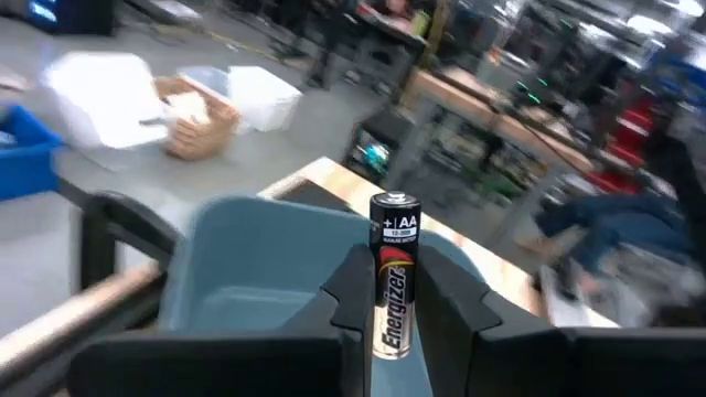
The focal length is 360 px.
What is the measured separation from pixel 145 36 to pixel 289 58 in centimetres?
133.7

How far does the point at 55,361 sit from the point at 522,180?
2876mm

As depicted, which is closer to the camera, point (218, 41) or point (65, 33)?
point (65, 33)

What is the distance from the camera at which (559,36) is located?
143.2 cm

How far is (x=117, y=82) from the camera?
1465 millimetres

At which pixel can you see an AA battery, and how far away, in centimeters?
(394,276), 9.6 centimeters

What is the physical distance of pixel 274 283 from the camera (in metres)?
0.27

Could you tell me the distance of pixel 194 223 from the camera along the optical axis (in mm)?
196

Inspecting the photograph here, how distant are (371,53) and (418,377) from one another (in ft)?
12.13

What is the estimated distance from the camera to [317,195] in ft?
1.27

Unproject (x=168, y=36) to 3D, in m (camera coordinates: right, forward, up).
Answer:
(-1.621, 3.046, 1.419)

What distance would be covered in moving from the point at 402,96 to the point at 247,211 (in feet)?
11.70

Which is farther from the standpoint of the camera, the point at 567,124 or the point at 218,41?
the point at 218,41

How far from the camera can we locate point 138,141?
151.0cm

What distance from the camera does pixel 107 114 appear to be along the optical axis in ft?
4.67

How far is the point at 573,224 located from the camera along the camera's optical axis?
2048 mm

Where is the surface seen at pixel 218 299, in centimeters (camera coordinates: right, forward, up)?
(-9.6, 24.9, -6.8)
